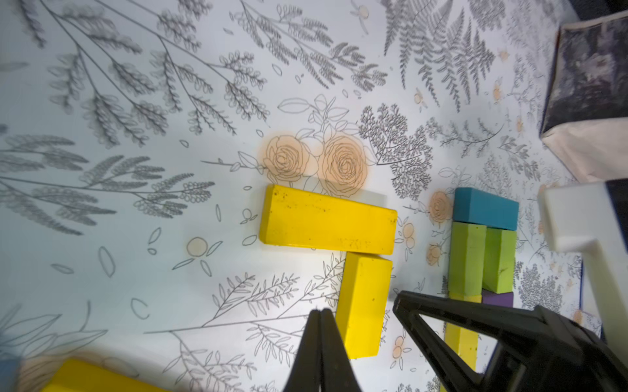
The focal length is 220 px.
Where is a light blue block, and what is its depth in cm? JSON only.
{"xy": [480, 207], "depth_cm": 20.2}
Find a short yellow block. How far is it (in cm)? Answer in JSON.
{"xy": [79, 376], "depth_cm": 8.7}
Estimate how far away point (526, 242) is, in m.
0.276
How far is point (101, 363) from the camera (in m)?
0.096
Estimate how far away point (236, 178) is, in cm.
12.0
